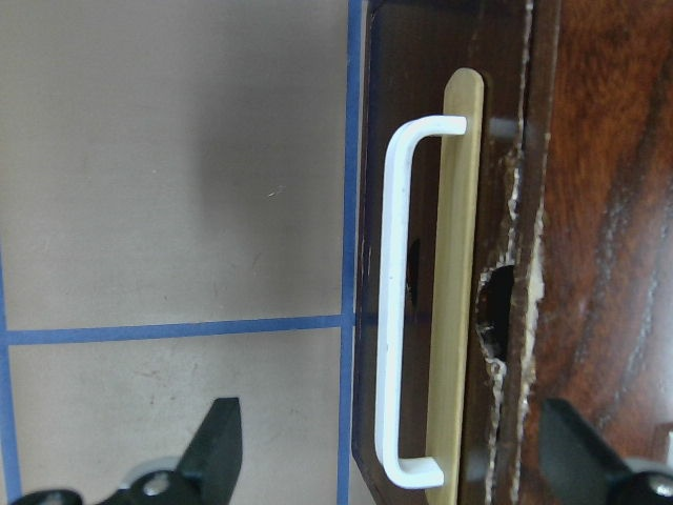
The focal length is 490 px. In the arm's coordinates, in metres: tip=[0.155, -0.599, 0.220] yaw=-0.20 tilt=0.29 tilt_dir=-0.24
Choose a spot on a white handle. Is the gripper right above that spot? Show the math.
White handle: pixel (419, 472)
Where the gripper would land: (284, 244)
Offset right in the picture ≈ 0.035 m
Offset up in the picture ≈ -0.079 m
Picture right, in the arm's axes = (cos(yaw), sin(yaw)) = (cos(-0.20), sin(-0.20)) = (0.980, -0.199)
Picture up, in the arm's axes = (-sin(yaw), cos(yaw)) = (0.199, 0.980)
Move = offset right × picture right + offset up × picture up = 0.035 × (0.980, -0.199) + (-0.079) × (0.199, 0.980) = (0.019, -0.084) m
Goal = tip + move = (0.155, -0.599) + (0.019, -0.084) = (0.174, -0.683) m
Length of the move = √(0.019² + (-0.084)²) = 0.086 m
Lined up (within 0.02 m)? 0.086 ≥ 0.02, so no
